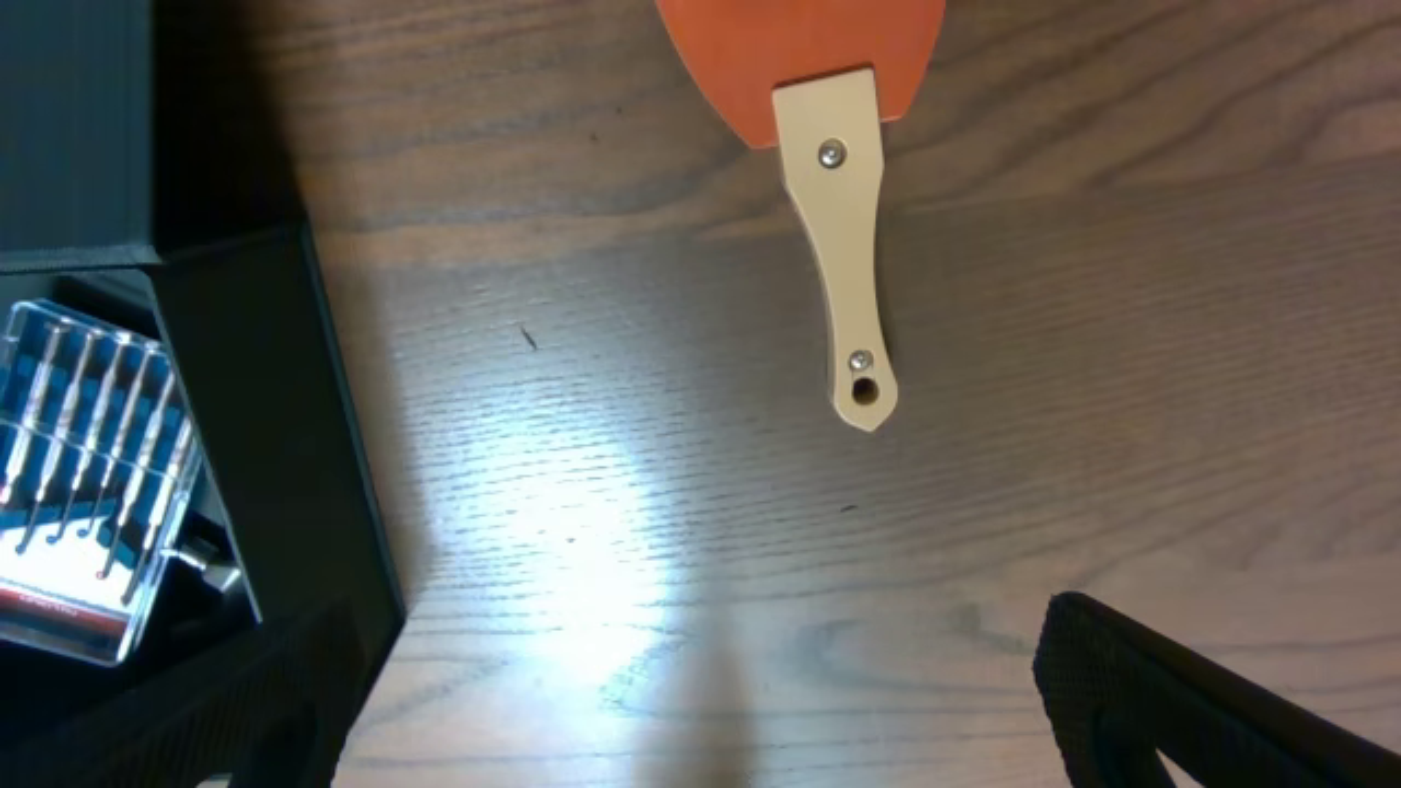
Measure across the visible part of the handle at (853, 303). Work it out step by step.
Real size: about 12.7 cm
Edges: (822, 79), (872, 430)
Size in pixels = sqrt((872 - 822)^2 + (430 - 79)^2) = 355 px
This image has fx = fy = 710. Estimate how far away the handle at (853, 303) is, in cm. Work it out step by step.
Depth = focal length * real size / size in pixels = 710 * 12.7 / 355 = 25.4 cm
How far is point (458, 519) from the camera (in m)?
0.303
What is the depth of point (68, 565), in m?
0.278
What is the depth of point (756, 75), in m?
0.230
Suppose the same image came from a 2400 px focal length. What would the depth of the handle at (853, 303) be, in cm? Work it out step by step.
Depth = focal length * real size / size in pixels = 2400 * 12.7 / 355 = 85.9 cm
